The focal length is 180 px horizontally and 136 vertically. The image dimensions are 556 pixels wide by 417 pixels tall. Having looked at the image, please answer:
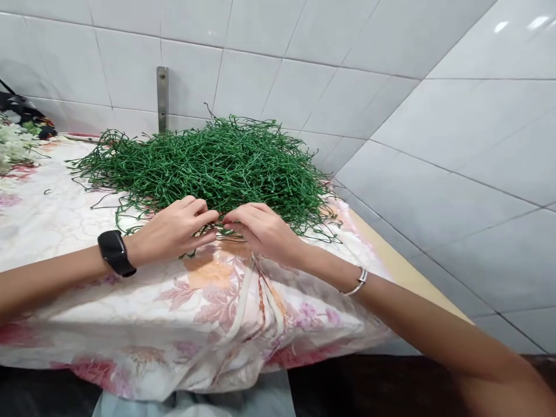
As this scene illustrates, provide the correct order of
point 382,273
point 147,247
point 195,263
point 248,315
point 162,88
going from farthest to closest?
point 162,88, point 382,273, point 195,263, point 248,315, point 147,247

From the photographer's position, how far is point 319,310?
256mm

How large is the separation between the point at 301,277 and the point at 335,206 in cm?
25.9

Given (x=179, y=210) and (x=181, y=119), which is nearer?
(x=179, y=210)

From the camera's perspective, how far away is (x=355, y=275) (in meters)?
0.25

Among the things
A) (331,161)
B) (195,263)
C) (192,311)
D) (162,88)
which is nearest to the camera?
(192,311)

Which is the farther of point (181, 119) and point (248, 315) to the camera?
point (181, 119)

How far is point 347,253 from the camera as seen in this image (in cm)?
37.0

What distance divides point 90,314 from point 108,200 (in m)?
0.23

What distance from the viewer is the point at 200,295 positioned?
7.83 inches

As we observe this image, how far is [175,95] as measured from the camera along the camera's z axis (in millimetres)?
445

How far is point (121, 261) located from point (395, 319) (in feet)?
0.96

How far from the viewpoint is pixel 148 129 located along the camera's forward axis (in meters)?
0.47

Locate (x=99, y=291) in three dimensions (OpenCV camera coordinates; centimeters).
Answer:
(-19.3, 12.6, 15.2)

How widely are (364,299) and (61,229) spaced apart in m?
0.41

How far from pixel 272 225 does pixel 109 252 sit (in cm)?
17.5

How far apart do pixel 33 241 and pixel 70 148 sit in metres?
0.41

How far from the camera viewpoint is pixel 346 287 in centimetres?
24.8

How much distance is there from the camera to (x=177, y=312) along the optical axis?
176 millimetres

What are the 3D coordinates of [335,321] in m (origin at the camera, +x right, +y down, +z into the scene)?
(0.061, 0.176, 0.258)

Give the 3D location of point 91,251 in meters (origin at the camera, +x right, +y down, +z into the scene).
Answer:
(-0.192, 0.062, 0.141)

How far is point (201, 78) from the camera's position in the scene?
0.44 meters
